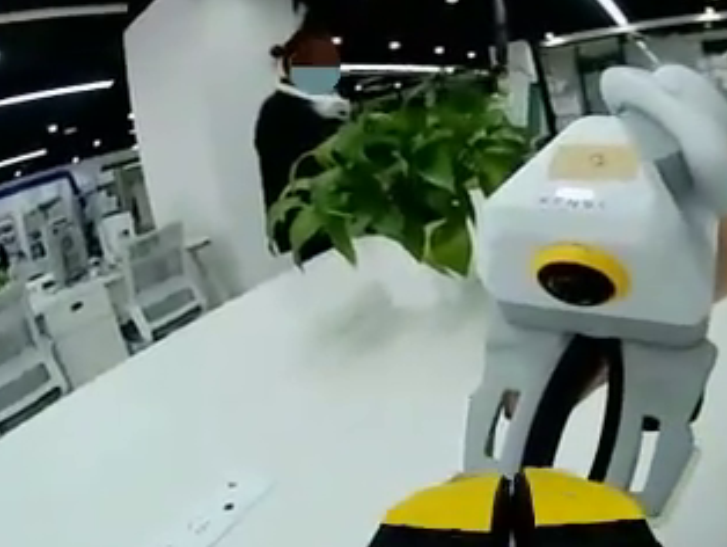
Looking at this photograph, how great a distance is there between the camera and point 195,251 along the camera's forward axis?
2.82 metres

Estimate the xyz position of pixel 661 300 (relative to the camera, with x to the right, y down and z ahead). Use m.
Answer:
(0.083, 0.008, 0.119)

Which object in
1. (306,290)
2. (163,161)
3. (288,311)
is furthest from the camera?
(163,161)

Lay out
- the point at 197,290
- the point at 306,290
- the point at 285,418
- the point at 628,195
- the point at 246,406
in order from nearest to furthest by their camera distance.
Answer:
1. the point at 628,195
2. the point at 285,418
3. the point at 246,406
4. the point at 306,290
5. the point at 197,290

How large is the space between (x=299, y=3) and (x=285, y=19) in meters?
0.33

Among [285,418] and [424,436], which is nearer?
[424,436]

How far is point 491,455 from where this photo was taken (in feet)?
0.53

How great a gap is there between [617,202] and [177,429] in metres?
0.58

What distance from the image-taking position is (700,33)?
4.06 m

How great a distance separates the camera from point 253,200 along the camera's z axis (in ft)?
10.05

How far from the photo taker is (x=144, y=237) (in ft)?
8.42

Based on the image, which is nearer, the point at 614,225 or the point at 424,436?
the point at 614,225

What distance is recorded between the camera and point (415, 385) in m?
0.51

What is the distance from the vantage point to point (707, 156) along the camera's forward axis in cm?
10.4

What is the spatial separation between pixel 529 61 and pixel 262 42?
2.13 metres

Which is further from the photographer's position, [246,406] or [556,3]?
[556,3]

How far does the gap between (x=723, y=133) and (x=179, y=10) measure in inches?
138.35

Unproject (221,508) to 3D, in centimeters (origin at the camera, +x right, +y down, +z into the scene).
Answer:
(-13.9, 20.2, 38.7)

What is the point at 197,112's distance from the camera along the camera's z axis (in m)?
2.88

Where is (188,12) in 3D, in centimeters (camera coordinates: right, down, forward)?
(-127.4, -163.8, 277.7)

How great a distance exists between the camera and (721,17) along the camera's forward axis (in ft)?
12.71

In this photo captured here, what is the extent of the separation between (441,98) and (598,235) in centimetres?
62.9

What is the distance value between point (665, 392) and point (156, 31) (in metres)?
3.76
